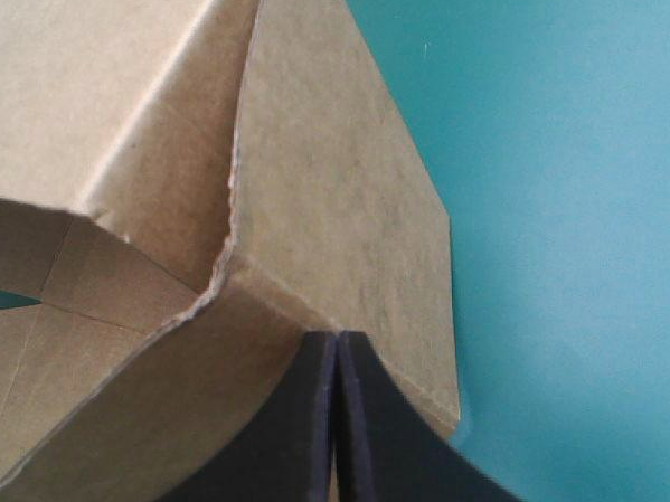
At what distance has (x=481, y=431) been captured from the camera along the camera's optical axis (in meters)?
0.25

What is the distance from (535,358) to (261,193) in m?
0.19

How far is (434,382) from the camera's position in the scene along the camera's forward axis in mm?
203

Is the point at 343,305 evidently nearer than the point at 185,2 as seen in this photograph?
No

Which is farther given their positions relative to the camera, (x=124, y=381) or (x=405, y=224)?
(x=405, y=224)

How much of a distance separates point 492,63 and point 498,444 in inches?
7.76

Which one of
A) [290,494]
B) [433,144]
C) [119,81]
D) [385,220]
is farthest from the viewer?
[433,144]

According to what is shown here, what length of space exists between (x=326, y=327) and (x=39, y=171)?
6.4cm

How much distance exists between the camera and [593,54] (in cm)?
28.2

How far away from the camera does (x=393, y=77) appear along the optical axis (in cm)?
32.8

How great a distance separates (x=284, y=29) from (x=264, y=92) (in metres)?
0.03

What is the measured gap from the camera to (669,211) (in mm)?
248

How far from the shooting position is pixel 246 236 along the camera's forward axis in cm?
10.0

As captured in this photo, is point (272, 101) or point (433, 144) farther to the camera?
point (433, 144)

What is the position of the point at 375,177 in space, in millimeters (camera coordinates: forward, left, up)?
(179, -13, 24)

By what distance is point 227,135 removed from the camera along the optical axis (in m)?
0.11

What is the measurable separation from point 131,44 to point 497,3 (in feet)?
0.87

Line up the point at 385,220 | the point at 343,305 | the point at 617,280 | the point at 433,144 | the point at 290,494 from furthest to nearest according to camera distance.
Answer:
the point at 433,144
the point at 617,280
the point at 385,220
the point at 343,305
the point at 290,494

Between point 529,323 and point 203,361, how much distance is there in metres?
0.19

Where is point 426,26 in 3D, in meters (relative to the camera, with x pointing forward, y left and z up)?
(0.329, -0.055, 0.135)

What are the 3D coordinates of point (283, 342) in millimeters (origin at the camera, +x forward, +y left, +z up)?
(117, 11, -19)

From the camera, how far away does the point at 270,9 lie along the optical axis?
0.13 m

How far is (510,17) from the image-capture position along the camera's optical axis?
1.009 feet
